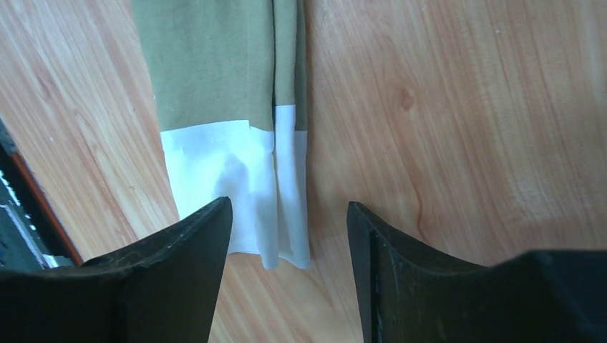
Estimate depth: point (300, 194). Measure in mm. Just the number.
149

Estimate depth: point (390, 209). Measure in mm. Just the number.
146

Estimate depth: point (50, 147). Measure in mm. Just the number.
212

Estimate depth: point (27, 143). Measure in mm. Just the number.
220

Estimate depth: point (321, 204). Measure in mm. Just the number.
157

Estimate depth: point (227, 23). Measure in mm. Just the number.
134

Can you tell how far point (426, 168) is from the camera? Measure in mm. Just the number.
135

